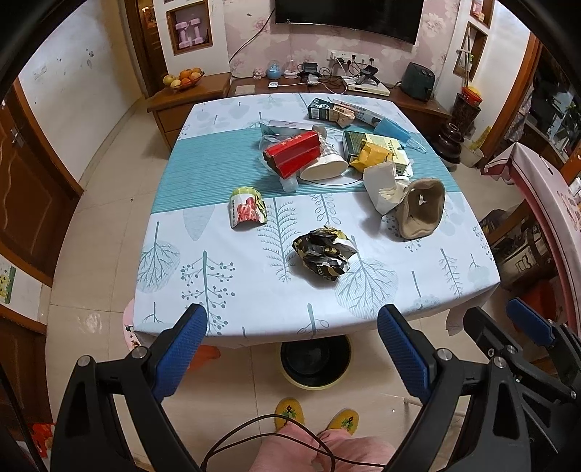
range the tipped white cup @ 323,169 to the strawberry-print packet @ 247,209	5.8 in
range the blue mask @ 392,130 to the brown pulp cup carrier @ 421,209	8.7 in
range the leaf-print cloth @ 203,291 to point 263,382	27.2 in
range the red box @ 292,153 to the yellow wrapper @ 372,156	6.1 in
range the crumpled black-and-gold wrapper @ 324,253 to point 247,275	4.2 in
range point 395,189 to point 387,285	5.5 in
